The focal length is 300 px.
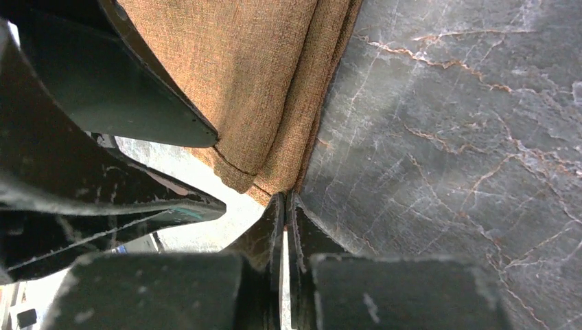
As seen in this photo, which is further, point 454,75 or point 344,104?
point 344,104

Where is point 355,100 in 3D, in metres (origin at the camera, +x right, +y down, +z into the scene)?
(0.029, -0.029, 0.130)

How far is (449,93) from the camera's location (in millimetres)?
107

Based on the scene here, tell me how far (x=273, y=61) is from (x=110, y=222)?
93 mm

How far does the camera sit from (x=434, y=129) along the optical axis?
0.111m

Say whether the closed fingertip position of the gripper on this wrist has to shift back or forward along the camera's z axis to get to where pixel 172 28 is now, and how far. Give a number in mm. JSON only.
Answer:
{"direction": "forward", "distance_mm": 45}

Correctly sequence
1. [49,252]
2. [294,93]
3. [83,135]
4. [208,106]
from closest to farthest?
1. [83,135]
2. [49,252]
3. [294,93]
4. [208,106]

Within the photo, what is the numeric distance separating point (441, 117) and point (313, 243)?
6.8cm

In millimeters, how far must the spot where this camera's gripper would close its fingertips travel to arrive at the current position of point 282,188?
6

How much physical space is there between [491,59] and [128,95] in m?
0.133

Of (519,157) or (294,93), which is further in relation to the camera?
(294,93)

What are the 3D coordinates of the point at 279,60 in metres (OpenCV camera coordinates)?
(-0.004, -0.048, 0.134)

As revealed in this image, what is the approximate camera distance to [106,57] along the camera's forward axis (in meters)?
0.098

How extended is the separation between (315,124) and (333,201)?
1.47 inches

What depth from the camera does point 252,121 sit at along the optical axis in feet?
0.476

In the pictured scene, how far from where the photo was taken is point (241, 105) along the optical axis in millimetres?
152

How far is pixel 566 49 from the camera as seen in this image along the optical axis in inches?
3.43

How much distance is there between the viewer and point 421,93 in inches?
4.44

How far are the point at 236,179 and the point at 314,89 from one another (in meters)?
0.061

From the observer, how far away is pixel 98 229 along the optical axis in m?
0.101

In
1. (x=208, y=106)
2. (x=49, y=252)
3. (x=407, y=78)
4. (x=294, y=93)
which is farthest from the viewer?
(x=208, y=106)

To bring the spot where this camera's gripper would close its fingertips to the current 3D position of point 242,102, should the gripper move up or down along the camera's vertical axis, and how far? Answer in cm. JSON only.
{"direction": "up", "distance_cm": 4.9}

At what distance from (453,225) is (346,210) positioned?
0.145 ft

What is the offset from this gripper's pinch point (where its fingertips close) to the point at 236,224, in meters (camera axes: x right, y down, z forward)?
(-0.032, 0.020, 0.036)

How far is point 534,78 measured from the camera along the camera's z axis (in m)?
0.092

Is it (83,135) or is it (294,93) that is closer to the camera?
(83,135)

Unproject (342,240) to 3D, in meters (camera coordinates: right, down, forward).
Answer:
(0.025, 0.035, 0.139)
